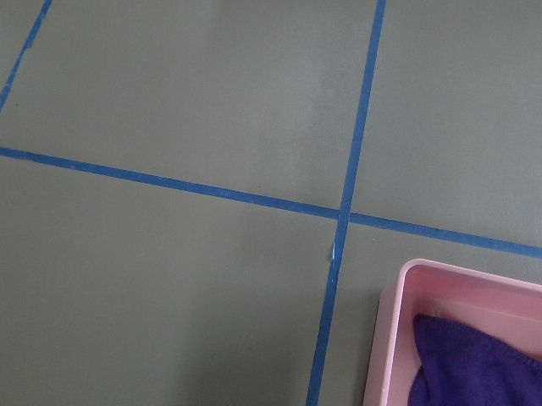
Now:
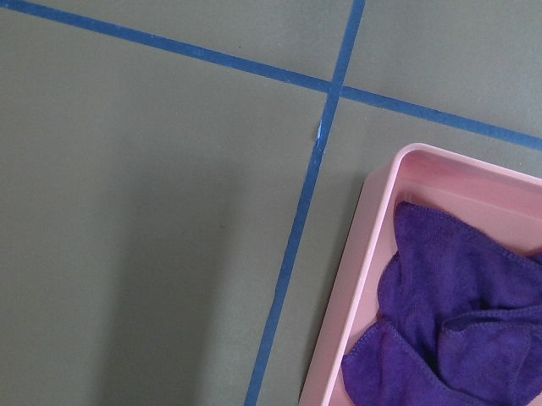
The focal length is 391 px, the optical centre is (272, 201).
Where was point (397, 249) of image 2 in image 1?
[421, 363]
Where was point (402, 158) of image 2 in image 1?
[406, 273]
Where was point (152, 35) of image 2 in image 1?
[188, 182]
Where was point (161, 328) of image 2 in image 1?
out of view
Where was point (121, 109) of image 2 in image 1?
[160, 244]
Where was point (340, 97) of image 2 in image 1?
[349, 222]
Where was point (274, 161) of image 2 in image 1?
[295, 282]
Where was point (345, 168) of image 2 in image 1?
[361, 285]
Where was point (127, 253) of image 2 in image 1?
[160, 378]
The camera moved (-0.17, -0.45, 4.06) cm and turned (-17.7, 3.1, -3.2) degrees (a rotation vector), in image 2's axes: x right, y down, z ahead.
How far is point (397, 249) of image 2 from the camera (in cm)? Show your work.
In image 1: (421, 363)
Lens distortion: small
Without the rotation = (421, 363) rotated by (17.7, -3.1, 3.2) degrees = (382, 239)
Shift in x = 382 - 397 = -15 px
Pixels from centre = 382 - 272 = 110 px
Depth = (focal length × move right - pixels from centre × move ahead) / shift = (391 × (-0.17) - 110 × 4.06) / (-15) = (-66.47 - 446.6) / (-15) = -513.07 / (-15) = 34.2 cm
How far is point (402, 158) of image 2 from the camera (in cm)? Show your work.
In image 1: (406, 273)
Lens distortion: small
Without the rotation = (406, 273) rotated by (17.7, -3.1, 3.2) degrees = (381, 158)
Shift in x = 381 - 402 = -21 px
Pixels from centre = 381 - 272 = 109 px
Depth = (focal length × move right - pixels from centre × move ahead) / shift = (391 × (-0.17) - 109 × 4.06) / (-21) = (-66.47 - 442.54) / (-21) = -509.01 / (-21) = 24.2 cm
